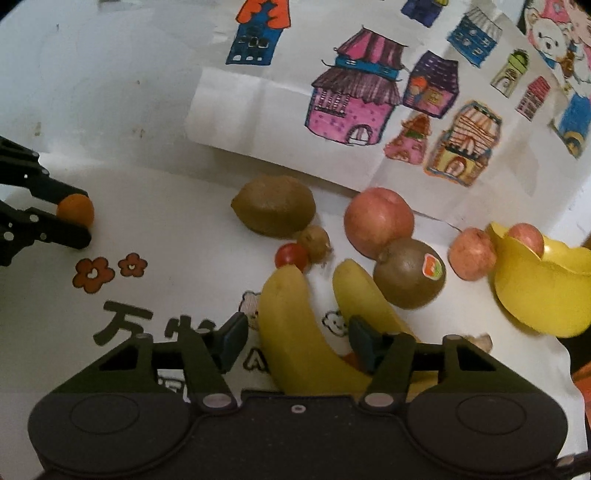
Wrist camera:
So how far away from us is the yellow banana at x=296, y=332 in this picture? [millimetres] No need to be exact.
146

So how far away from us is the white printed tablecloth at x=177, y=236 in this picture? [millimetres] No need to be exact.
198

So how far away from us is the spot at pixel x=375, y=68 in this picture? [millimetres] No need to be exact.
191

So how far away from us is the spot at pixel x=102, y=274 in this picture? [millimetres] No need to be exact.
152

So how far away from us is the spot at pixel x=97, y=291 in this picture? [millimetres] No need to be exact.
143

